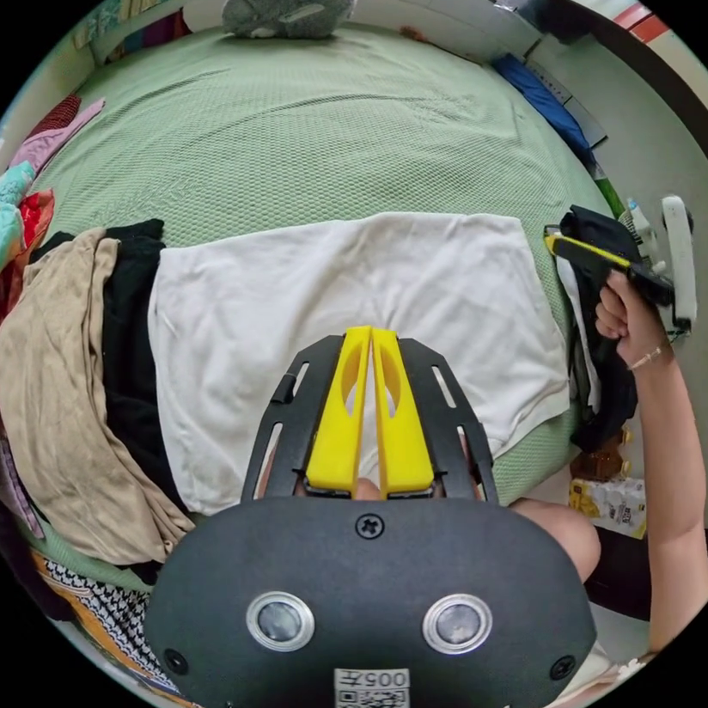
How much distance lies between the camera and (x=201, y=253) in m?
0.249

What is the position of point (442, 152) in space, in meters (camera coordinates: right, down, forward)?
(0.169, -0.405, 0.363)

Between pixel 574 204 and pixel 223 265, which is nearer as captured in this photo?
pixel 223 265

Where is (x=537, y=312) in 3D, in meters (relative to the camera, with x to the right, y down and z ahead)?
(0.327, -0.073, 0.351)

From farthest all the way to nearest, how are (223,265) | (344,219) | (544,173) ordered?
(544,173)
(344,219)
(223,265)

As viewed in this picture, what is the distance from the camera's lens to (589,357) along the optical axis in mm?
326

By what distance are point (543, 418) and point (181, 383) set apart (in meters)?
0.535

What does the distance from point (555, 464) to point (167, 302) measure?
0.690m

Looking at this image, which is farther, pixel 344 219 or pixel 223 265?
pixel 344 219

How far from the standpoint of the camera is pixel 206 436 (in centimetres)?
22.5

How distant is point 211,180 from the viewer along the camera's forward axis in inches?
10.50

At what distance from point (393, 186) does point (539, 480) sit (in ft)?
1.982

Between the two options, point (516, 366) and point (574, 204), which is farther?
point (574, 204)

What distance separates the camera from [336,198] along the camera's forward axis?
0.304m

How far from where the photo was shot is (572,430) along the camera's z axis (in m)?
0.359

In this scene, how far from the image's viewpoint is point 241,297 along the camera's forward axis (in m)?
0.258

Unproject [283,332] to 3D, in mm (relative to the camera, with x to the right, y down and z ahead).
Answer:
(-79, -24, 268)

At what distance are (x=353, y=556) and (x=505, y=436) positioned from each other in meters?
0.376

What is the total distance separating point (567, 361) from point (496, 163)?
0.483m

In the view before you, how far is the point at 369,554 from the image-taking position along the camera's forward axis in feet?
0.143

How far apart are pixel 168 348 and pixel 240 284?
0.108m

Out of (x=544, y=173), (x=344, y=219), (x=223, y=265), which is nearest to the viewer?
(x=223, y=265)

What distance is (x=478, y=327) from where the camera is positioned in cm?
33.1
